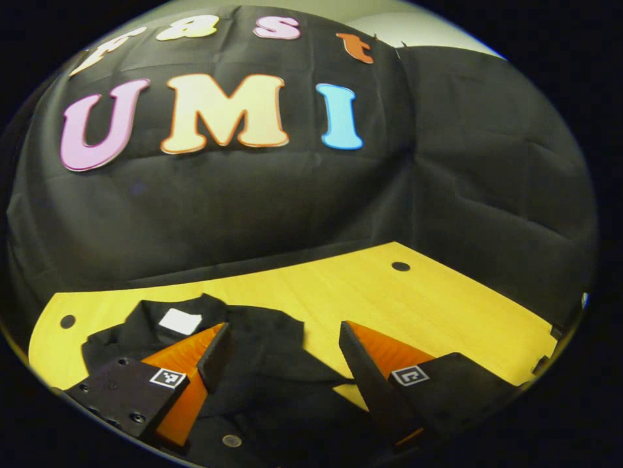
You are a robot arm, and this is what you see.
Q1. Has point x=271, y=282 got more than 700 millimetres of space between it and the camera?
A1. Nope

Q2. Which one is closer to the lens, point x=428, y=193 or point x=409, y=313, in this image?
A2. Looking at point x=428, y=193 and point x=409, y=313, the camera sits closer to point x=409, y=313.

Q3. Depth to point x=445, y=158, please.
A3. Point x=445, y=158 appears at a camera distance of 653 millimetres.

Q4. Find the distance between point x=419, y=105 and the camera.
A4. The camera sees point x=419, y=105 at a depth of 602 millimetres.

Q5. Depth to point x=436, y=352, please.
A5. Seen from the camera, point x=436, y=352 lies at a depth of 246 millimetres.

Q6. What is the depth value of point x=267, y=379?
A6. The camera is separated from point x=267, y=379 by 189 millimetres.

